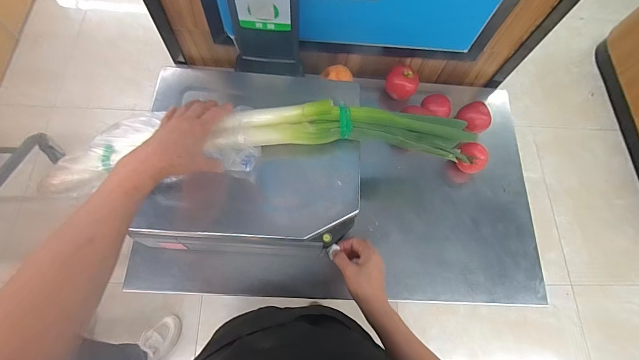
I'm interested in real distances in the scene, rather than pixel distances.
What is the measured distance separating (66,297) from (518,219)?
747 millimetres

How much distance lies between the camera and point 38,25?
173.8 centimetres

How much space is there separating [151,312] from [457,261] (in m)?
1.174

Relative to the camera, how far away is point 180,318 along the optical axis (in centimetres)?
128.4

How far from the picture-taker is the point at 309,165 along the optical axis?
0.544m

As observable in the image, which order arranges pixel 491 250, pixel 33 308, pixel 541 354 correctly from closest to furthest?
pixel 33 308, pixel 491 250, pixel 541 354

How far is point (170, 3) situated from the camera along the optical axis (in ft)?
2.016

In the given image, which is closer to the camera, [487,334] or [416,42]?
[416,42]

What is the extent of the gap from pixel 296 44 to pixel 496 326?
4.391 feet

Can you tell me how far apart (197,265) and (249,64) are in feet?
1.369

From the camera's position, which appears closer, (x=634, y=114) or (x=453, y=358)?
(x=453, y=358)

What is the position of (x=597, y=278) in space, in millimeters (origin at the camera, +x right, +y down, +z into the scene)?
(1163, 411, 1371)

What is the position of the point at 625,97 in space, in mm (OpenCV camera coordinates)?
(1498, -403, 1599)

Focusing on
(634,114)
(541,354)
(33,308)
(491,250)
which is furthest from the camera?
(634,114)

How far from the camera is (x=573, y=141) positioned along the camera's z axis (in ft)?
5.563

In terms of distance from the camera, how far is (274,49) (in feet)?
2.102

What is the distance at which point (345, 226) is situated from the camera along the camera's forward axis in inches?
21.36

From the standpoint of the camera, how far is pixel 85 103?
158.4 centimetres

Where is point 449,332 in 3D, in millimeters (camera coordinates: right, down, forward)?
(521, 611, 1318)

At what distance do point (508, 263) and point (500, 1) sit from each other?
496mm

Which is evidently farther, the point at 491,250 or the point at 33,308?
the point at 491,250

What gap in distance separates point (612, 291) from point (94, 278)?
1.820 meters

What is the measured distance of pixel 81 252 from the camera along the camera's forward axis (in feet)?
1.037
